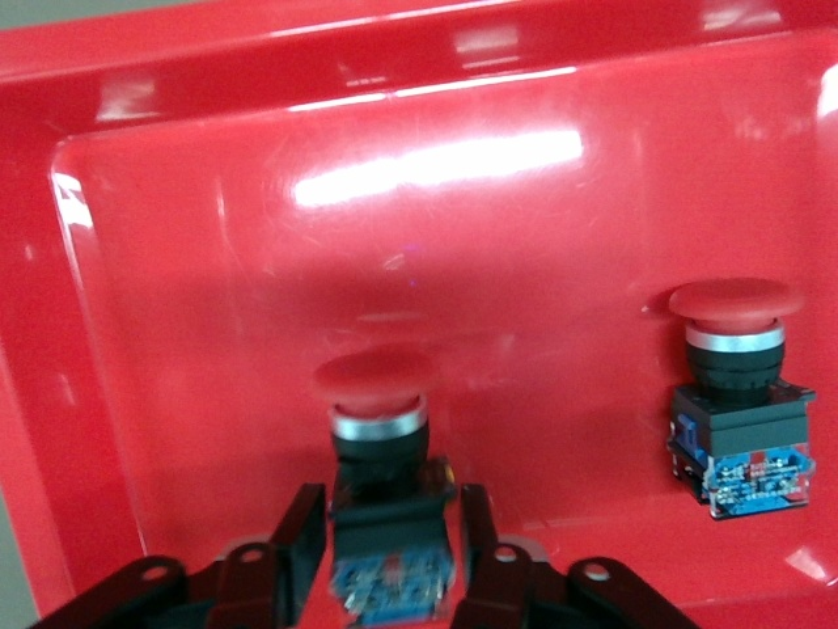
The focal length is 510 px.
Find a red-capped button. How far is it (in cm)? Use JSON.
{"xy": [737, 304], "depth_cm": 16.5}
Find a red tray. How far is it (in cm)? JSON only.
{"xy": [257, 190], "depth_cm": 17.9}
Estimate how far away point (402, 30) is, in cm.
15.0
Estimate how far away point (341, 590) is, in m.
0.142
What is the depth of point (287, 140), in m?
0.176
